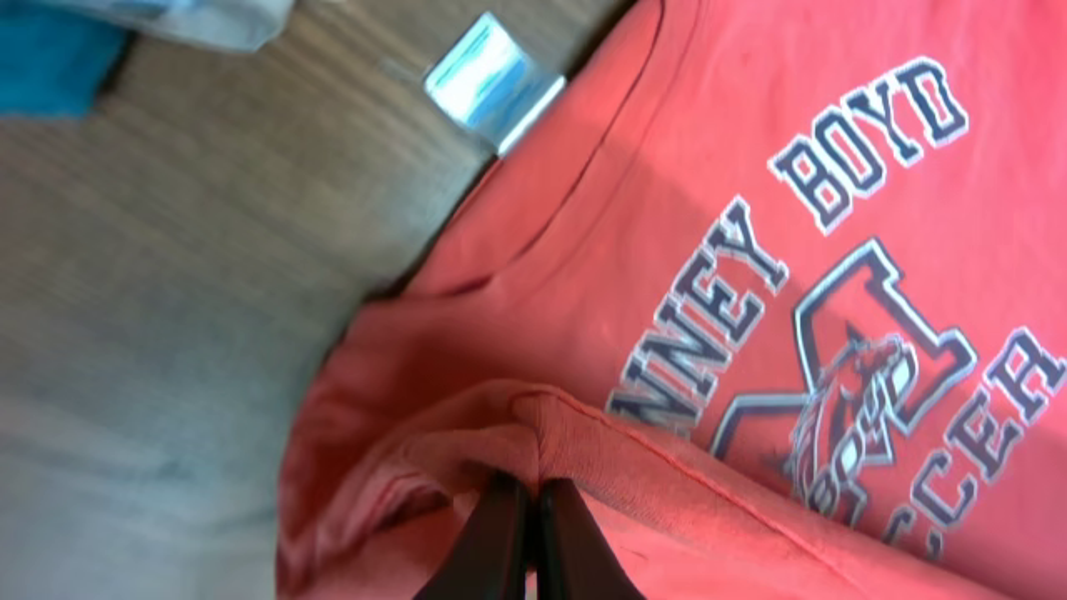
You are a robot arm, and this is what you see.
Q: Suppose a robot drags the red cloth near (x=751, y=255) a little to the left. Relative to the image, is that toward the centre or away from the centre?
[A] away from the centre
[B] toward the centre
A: [B] toward the centre
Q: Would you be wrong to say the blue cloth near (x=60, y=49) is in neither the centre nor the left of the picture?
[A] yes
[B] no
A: [A] yes
